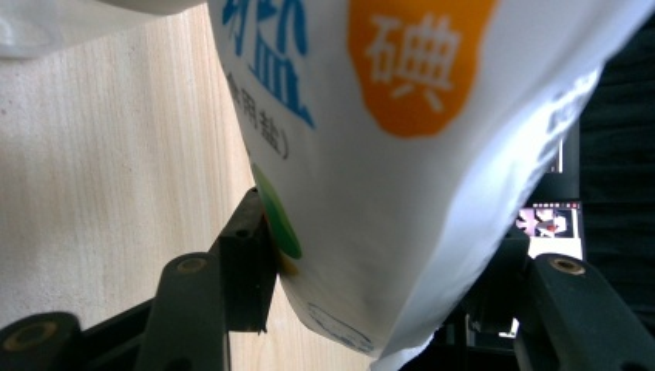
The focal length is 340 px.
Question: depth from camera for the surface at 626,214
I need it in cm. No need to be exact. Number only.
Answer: 154

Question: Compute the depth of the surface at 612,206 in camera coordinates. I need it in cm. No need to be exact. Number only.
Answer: 155

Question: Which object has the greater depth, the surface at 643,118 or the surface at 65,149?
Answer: surface at 643,118

